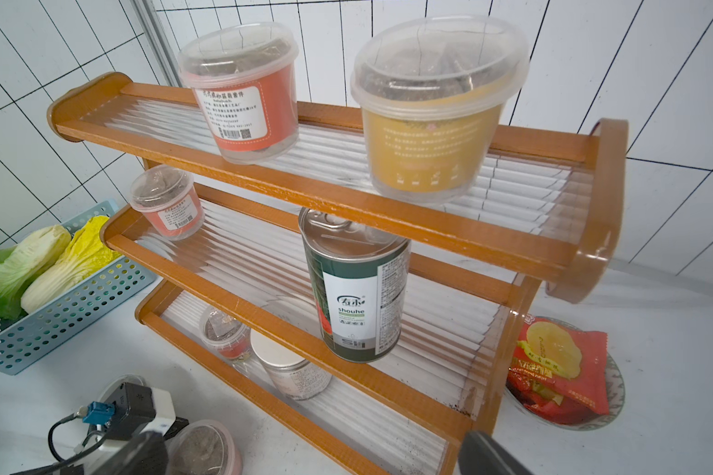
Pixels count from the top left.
Q1. In this image, is the can @ (301, 380) less than 610 millimeters from the tips of the fingers? True or false?
A1. true

